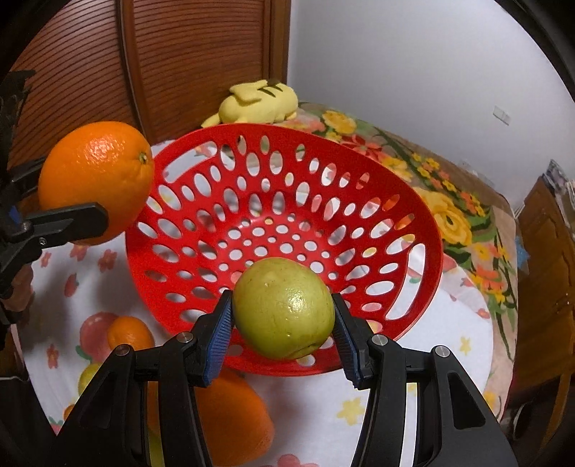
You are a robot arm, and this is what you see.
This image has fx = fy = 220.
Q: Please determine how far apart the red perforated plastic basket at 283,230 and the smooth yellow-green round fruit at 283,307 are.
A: About 6.9 inches, straight-line.
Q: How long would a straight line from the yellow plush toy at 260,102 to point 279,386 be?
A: About 37.9 inches, straight-line.
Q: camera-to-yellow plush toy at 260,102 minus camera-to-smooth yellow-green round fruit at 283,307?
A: by 28.5 inches
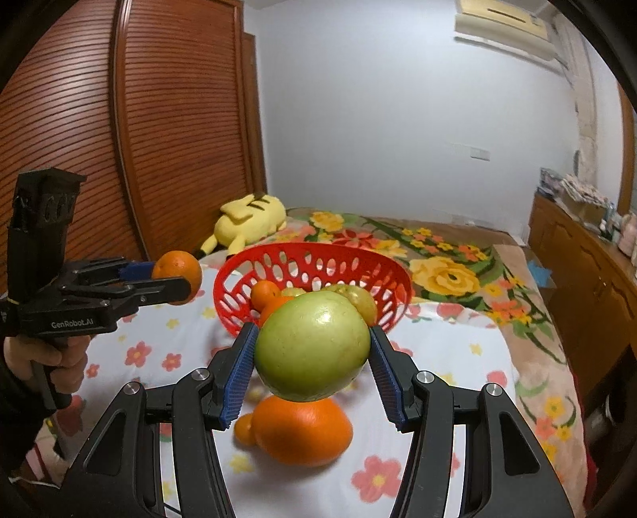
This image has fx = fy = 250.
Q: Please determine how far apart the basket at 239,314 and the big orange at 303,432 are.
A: About 7.3 inches, straight-line.
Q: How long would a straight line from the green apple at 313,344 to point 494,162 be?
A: About 85.0 inches, straight-line.
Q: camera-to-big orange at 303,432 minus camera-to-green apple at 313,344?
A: by 2.7 inches
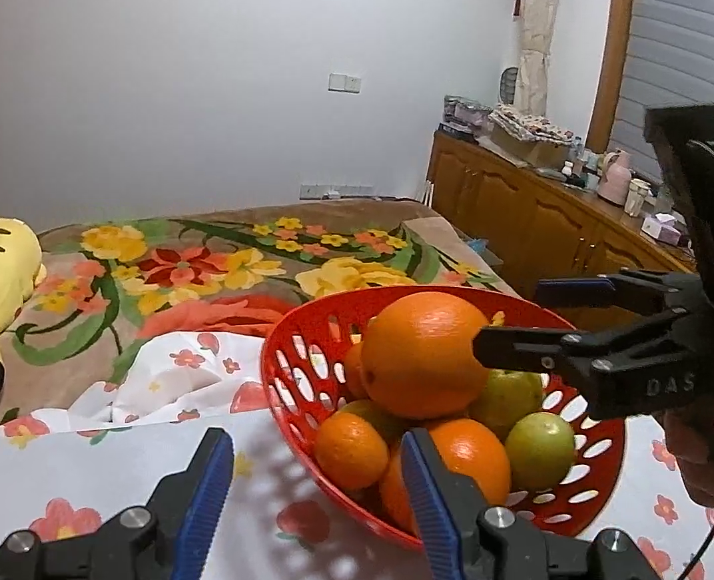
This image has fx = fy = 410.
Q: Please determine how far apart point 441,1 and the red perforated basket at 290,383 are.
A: About 90.3 inches, straight-line.
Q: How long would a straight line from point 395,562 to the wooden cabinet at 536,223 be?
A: About 66.1 inches, straight-line.
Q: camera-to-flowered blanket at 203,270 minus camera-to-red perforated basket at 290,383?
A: by 29.5 inches
